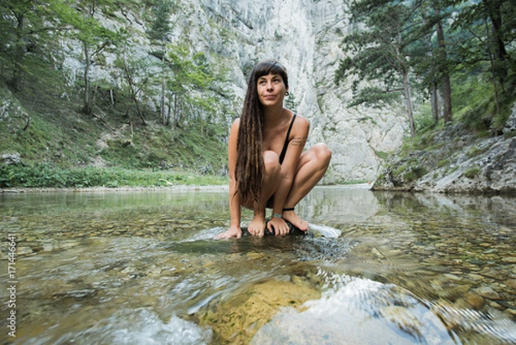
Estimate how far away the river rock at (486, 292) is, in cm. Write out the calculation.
Endpoints: (478, 287), (499, 299)
Real size ~ 7.4 cm
Apparent size = sqrt((499 - 478)**2 + (299 - 287)**2) = 24 px
Focal length ~ 250 px
Distance = focal length * real size / apparent size = 250 * 7.4 / 24 = 77.1 cm
